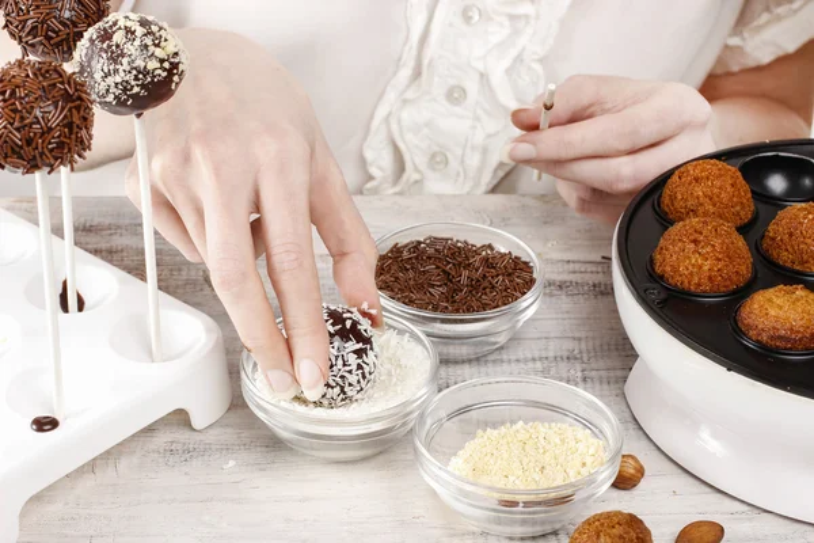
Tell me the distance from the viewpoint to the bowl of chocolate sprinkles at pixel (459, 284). 26.0 inches
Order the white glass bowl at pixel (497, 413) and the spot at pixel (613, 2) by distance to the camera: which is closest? the white glass bowl at pixel (497, 413)
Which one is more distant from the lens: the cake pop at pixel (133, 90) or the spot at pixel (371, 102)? the spot at pixel (371, 102)
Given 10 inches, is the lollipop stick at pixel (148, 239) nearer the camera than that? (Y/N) N
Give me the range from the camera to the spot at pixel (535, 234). 29.6 inches
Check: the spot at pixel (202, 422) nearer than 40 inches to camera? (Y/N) Y
